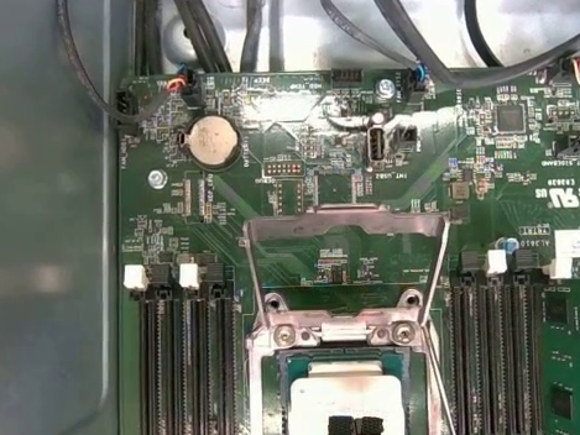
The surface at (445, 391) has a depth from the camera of 0.186 metres.
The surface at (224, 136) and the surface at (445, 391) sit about 0.134 metres from each other.
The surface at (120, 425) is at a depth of 0.194 metres.
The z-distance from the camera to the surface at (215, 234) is 0.202 metres.
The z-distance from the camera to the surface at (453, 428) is 0.184 metres.
